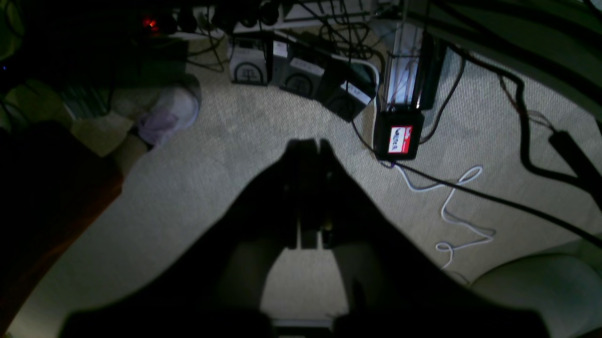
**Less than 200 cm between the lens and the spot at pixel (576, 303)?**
Yes.

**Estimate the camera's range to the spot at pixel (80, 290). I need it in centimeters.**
132.5 cm.

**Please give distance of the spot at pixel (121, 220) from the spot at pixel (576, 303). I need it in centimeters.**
175.4 cm.

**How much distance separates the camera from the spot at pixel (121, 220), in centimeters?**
102.8 cm.

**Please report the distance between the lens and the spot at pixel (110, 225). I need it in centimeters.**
104.4 cm.

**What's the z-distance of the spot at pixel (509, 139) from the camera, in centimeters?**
78.0 cm.

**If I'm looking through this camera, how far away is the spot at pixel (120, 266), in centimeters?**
120.6 cm.

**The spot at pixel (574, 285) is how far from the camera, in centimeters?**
95.7 cm.

